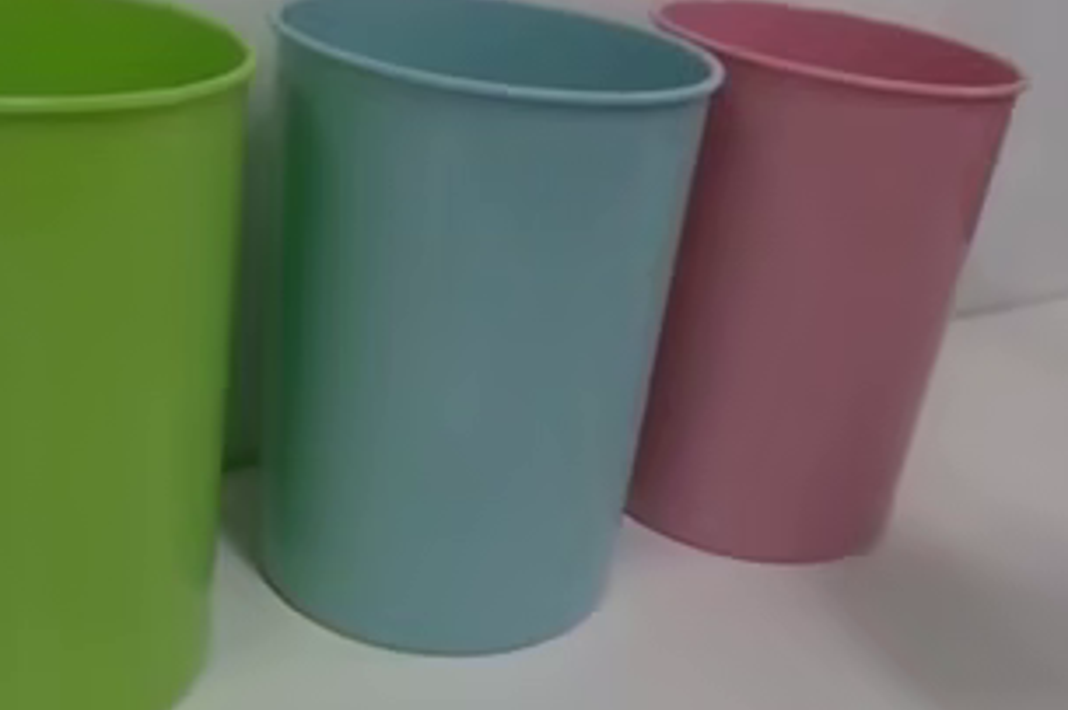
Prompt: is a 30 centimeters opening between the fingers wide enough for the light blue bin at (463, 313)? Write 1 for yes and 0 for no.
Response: 1

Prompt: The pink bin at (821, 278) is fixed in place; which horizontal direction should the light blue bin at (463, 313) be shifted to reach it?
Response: Right

